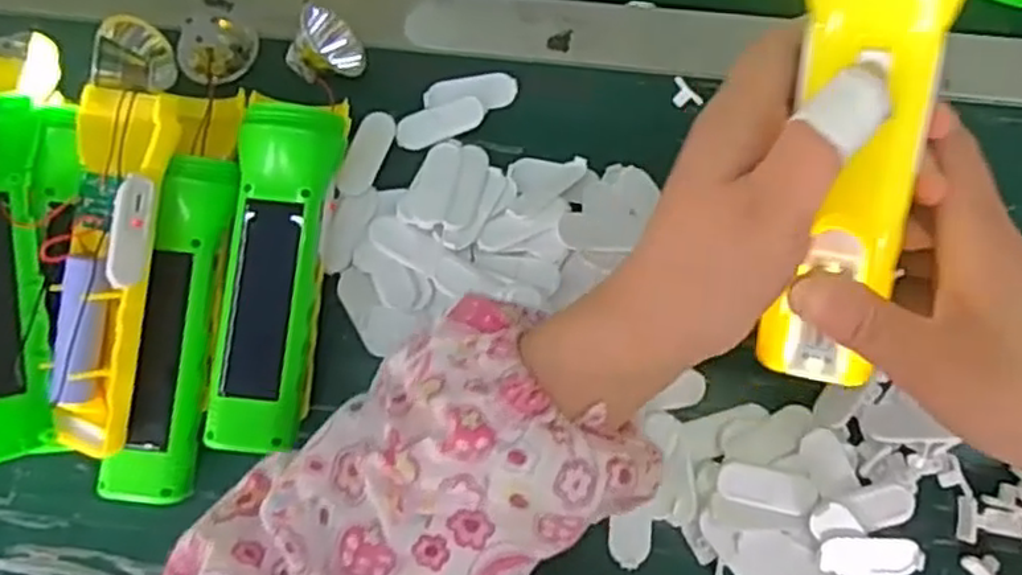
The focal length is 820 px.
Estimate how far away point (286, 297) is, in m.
0.374
